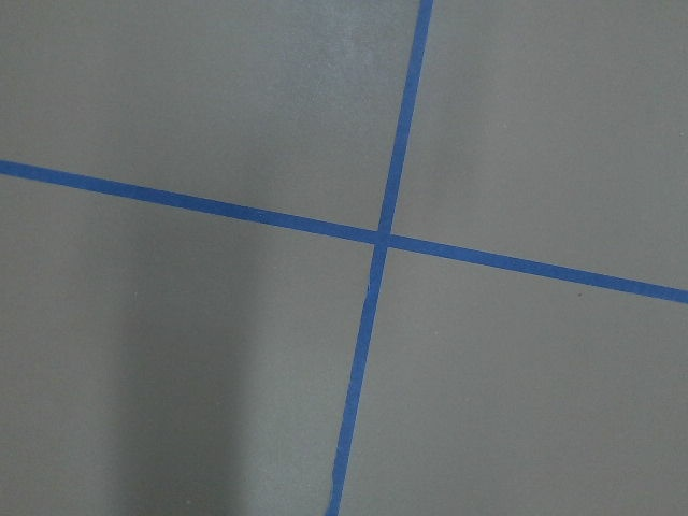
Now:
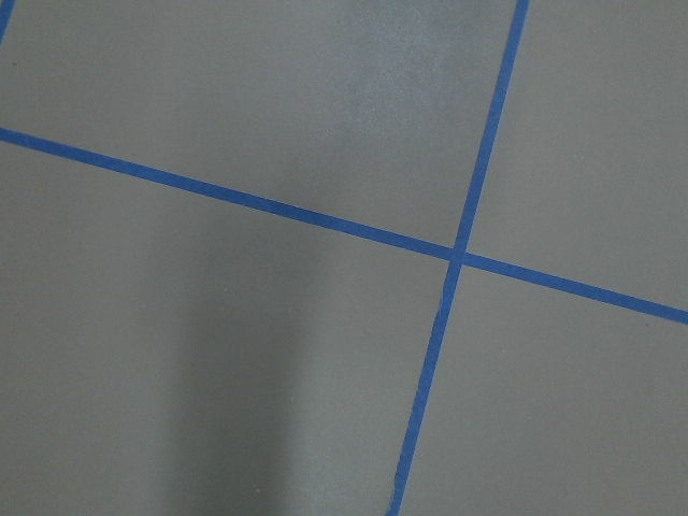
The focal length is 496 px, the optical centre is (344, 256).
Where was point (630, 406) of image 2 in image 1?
[565, 375]
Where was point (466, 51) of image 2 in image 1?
[380, 33]
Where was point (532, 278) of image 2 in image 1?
[460, 256]
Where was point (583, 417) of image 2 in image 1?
[519, 389]
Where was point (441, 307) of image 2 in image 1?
[372, 292]
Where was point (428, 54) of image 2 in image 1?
[342, 39]
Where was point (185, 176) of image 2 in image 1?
[105, 179]
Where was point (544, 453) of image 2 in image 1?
[483, 427]
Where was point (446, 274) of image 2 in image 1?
[372, 258]
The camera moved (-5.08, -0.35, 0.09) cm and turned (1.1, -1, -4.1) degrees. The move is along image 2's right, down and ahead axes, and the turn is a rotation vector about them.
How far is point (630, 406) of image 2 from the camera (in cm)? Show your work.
In image 1: (565, 375)
Lens distortion: small
With the camera's turn undone = (565, 375) rotated by (-1.1, 1, 4.1) degrees = (567, 402)
Parallax in x = 567 − 630 = -63 px
Pixels from centre = 567 − 344 = 223 px
Depth = (focal length × move right − pixels from centre × move ahead) ÷ parallax = (496 × (-5.08) − 223 × 0.09) ÷ (-63) = (-2519.68 − 20.07) ÷ (-63) = -2539.75 ÷ (-63) = 40.3 cm
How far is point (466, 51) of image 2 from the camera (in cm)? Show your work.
In image 1: (380, 33)
Lens distortion: small
With the camera's turn undone = (380, 33) rotated by (-1.1, 1, 4.1) degrees = (404, 47)
Parallax in x = 404 − 466 = -62 px
Pixels from centre = 404 − 344 = 60 px
Depth = (focal length × move right − pixels from centre × move ahead) ÷ parallax = (496 × (-5.08) − 60 × 0.09) ÷ (-62) = (-2519.68 − 5.4) ÷ (-62) = -2525.08 ÷ (-62) = 40.7 cm
